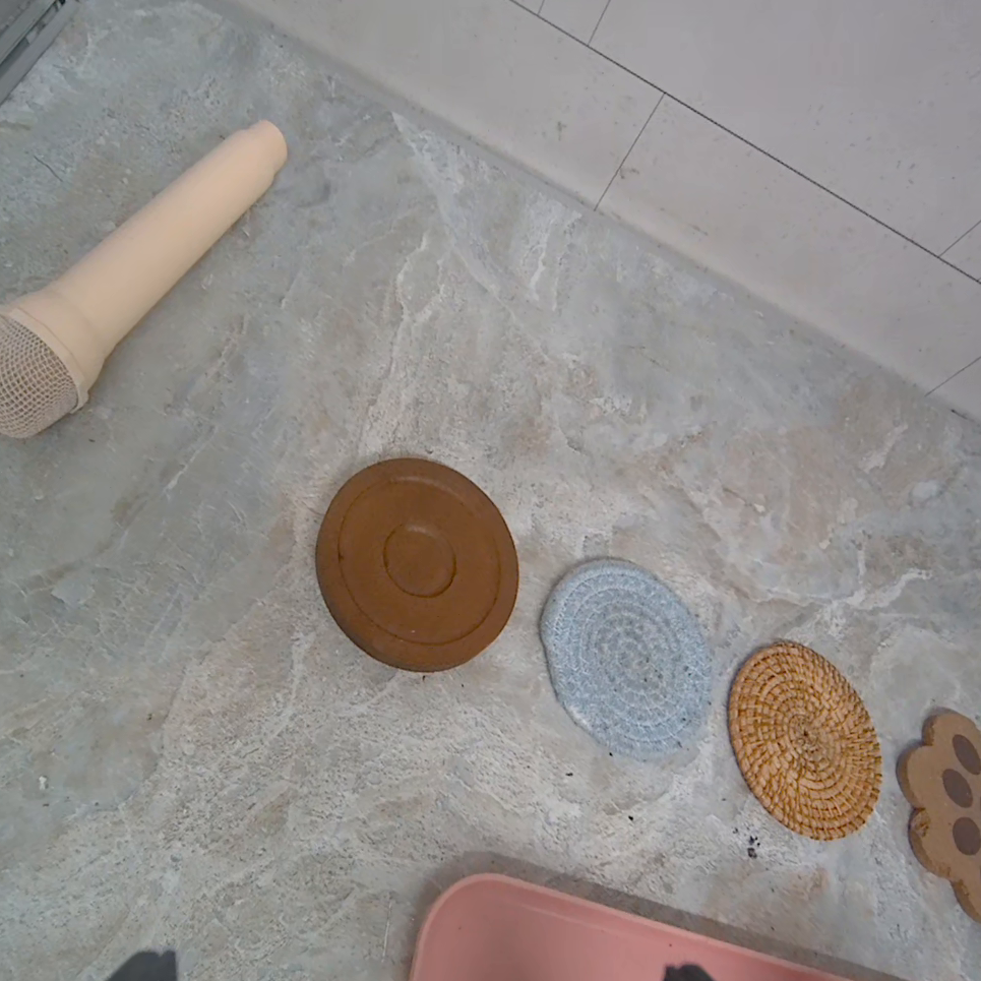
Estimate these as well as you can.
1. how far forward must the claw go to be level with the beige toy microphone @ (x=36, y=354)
24 centimeters
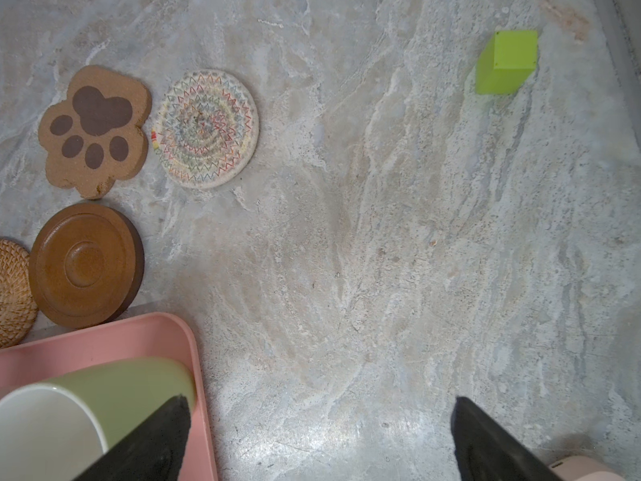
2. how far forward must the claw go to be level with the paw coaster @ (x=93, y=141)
23 centimeters
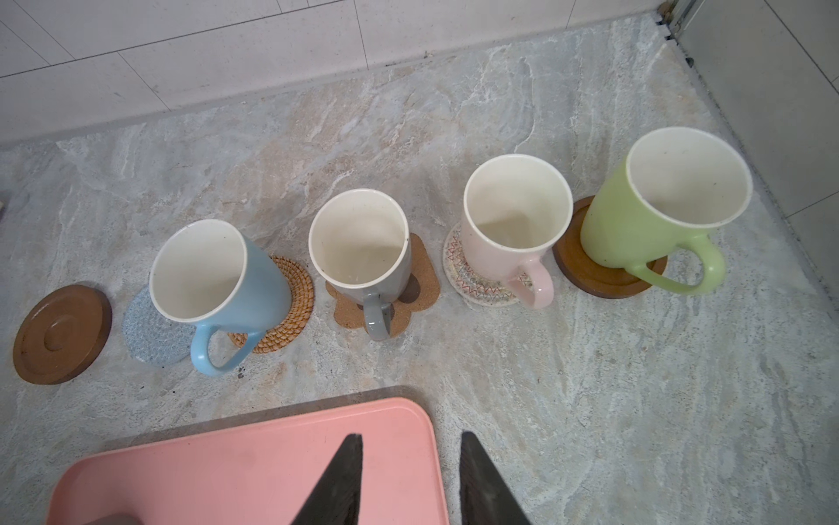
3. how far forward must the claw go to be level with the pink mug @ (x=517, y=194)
21 centimeters
